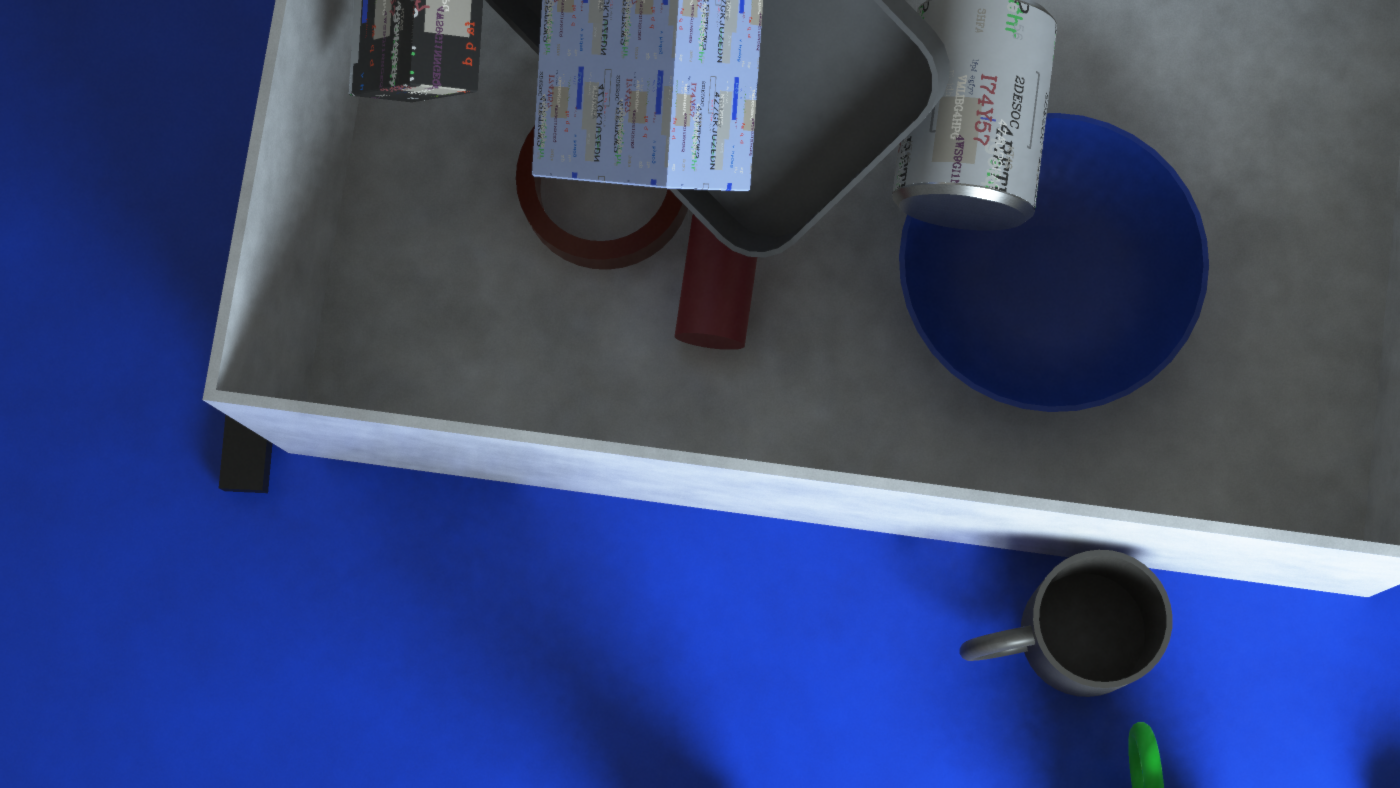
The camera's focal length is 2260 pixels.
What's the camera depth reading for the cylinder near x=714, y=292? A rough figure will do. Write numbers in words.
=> one hundred twenty-three centimetres
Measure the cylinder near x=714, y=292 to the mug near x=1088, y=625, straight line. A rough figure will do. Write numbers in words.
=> twenty-seven centimetres
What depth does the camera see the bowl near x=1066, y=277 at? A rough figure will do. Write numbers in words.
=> one hundred twenty-six centimetres
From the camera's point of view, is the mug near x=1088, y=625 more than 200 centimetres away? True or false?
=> false
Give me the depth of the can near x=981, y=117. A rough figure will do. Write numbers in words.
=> one hundred fifteen centimetres
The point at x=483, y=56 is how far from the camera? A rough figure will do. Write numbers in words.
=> one hundred thirty-one centimetres
